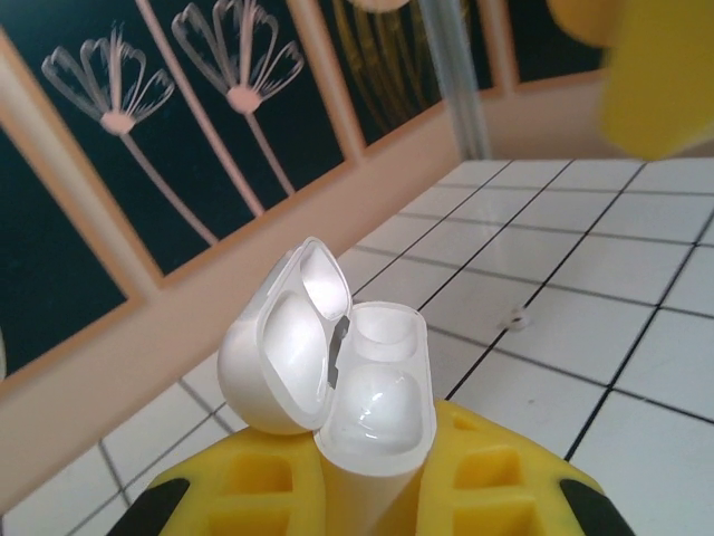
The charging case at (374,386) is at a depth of 0.09 meters.
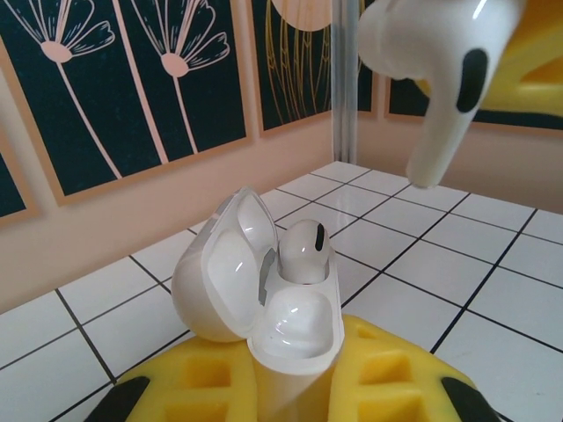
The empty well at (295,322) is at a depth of 0.08 meters.
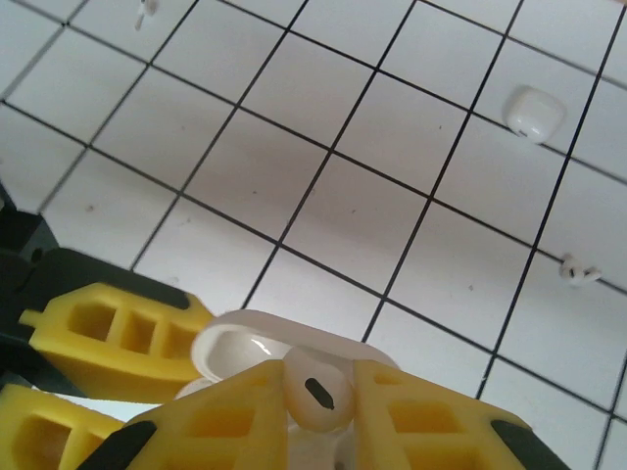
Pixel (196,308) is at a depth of 0.11 meters.
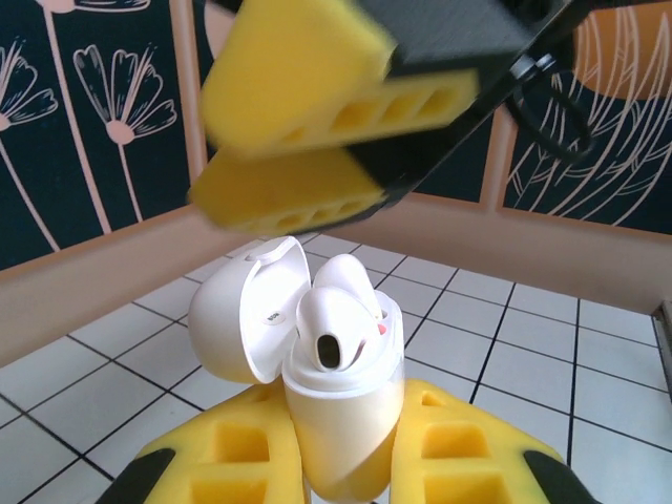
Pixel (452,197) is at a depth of 0.80 meters.
